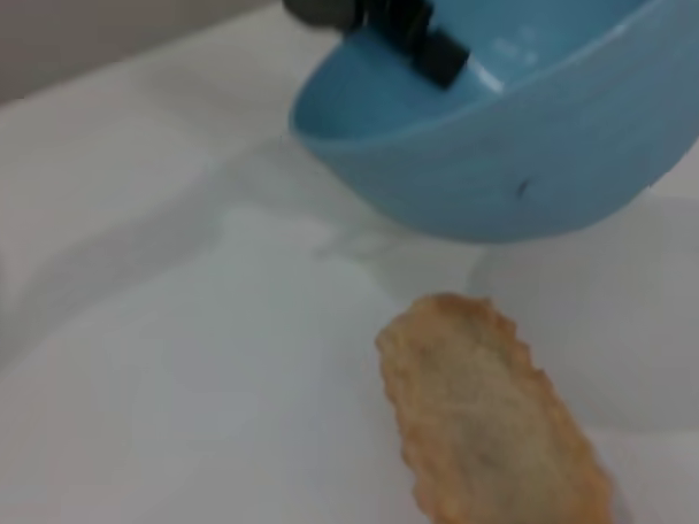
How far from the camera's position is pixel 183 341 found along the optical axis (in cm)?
36.6

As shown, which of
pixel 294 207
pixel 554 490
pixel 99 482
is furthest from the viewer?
pixel 294 207

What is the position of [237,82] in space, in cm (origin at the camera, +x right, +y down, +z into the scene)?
(-9.4, -15.1, 59.1)

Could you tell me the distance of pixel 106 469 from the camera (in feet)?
1.029

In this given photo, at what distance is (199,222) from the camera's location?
1.460 feet

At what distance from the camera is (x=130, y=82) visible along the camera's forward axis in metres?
0.623

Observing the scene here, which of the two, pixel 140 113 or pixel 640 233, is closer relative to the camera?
pixel 640 233

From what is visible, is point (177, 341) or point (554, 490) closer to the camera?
point (554, 490)

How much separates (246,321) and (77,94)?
0.359 meters

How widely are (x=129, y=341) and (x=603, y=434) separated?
23.9cm

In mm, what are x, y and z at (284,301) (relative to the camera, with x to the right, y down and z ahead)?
(-35, 21, 376)

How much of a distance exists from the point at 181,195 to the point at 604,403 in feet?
0.990

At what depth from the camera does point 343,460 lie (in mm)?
296

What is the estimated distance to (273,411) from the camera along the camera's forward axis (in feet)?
1.056

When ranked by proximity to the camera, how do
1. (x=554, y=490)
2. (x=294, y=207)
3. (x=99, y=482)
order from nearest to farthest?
(x=554, y=490) < (x=99, y=482) < (x=294, y=207)

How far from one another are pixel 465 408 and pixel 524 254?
0.147m

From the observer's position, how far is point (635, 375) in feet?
0.998

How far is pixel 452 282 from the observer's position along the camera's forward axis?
366 millimetres

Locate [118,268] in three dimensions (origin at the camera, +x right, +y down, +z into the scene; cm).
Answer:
(-13.9, 0.4, 42.4)

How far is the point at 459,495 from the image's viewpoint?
225 millimetres

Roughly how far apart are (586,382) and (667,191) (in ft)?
0.480

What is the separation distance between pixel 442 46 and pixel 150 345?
0.211m

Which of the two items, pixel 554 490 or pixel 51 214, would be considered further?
pixel 51 214
